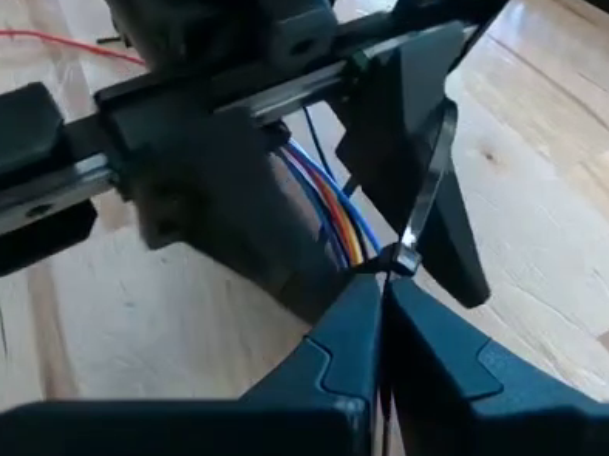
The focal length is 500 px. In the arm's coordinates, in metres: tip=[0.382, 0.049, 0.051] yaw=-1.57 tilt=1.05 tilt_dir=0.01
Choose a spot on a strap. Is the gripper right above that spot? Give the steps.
Strap: at (428, 183)
Where the gripper would land: (373, 400)
Error right in the picture ≈ 0.014 m
Error up in the picture ≈ 0.035 m
Picture right, in the arm's axes = (cos(yaw), sin(yaw)) = (cos(-1.57), sin(-1.57)) = (0.001, -1.000)
Picture up, in the arm's axes = (-sin(yaw), cos(yaw)) = (1.000, 0.001)
Move = error right · picture right + error up · picture up = 0.014 · (0.001, -1.000) + 0.035 · (1.000, 0.001) = (0.035, -0.014) m
New position = tip + move = (0.382, 0.049) + (0.035, -0.014) = (0.417, 0.035) m
Distance to move = √(0.035² + (-0.014)²) = 0.038 m
Lined up (within 0.02 m)? 0.038 ≥ 0.02, so no
